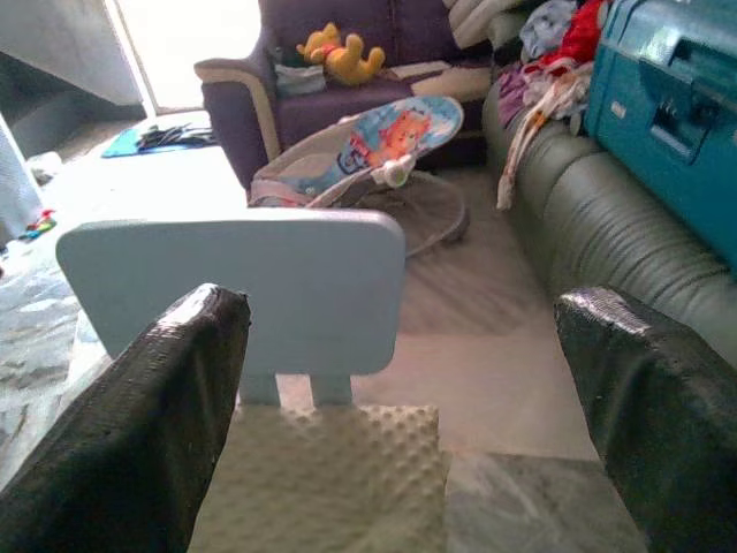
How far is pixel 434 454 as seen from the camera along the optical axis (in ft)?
1.628

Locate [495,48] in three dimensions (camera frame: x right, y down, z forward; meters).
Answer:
(0.351, -0.624, 1.317)

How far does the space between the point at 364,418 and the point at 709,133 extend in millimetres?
588

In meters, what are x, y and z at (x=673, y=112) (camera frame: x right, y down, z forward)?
(0.448, -0.236, 0.697)

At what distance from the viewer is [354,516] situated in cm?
44.8

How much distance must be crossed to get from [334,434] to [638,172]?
2.206 feet

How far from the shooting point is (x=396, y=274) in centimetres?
46.1

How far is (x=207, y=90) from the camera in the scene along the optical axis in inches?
60.45

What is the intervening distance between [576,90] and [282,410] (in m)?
0.921

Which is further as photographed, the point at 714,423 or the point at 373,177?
the point at 373,177

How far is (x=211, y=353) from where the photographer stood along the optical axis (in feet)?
0.258

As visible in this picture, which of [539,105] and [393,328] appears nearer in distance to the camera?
[393,328]

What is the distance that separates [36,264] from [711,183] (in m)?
1.817

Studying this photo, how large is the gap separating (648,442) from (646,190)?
84.7 cm

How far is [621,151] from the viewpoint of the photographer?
0.848 metres

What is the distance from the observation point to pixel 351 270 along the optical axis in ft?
1.515

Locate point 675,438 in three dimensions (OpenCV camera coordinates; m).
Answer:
(0.043, 0.024, 0.067)

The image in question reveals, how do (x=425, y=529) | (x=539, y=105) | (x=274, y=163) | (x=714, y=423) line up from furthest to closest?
(x=274, y=163)
(x=539, y=105)
(x=425, y=529)
(x=714, y=423)

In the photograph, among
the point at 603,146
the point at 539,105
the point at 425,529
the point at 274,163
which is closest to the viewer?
the point at 425,529

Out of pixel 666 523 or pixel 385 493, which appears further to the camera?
pixel 385 493

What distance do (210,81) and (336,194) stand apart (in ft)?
2.168

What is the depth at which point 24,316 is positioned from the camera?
1.355 m

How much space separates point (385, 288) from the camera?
0.468 metres
